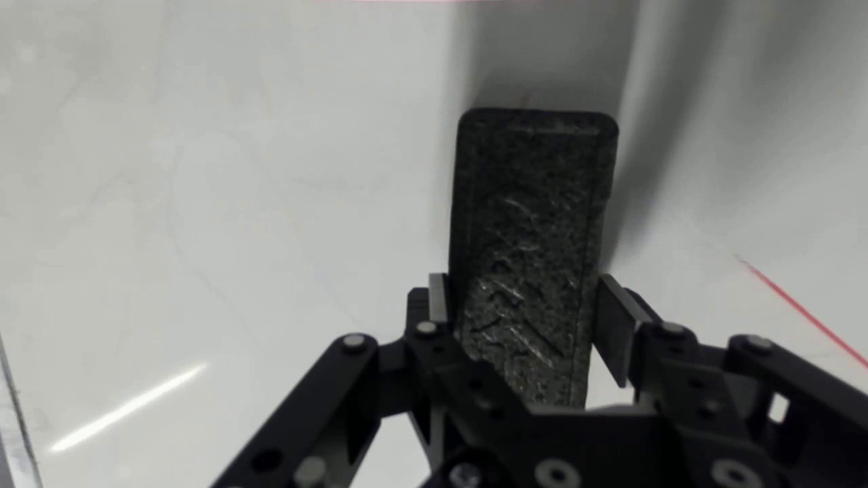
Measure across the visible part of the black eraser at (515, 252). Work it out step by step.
True size ≈ 4.9 cm
Edges: (449, 245), (597, 262)
Size in pixels = √((597 − 449)² + (262 − 245)²) = 149 px
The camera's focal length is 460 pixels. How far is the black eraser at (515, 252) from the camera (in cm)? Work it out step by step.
Depth = focal length × true size / size in pixels = 460 × 4.9 / 149 = 15.1 cm
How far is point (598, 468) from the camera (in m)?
0.079
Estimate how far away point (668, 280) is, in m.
0.189
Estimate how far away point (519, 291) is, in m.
0.156
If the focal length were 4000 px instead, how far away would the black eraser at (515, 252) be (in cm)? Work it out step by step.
Depth = focal length × true size / size in pixels = 4000 × 4.9 / 149 = 131.5 cm
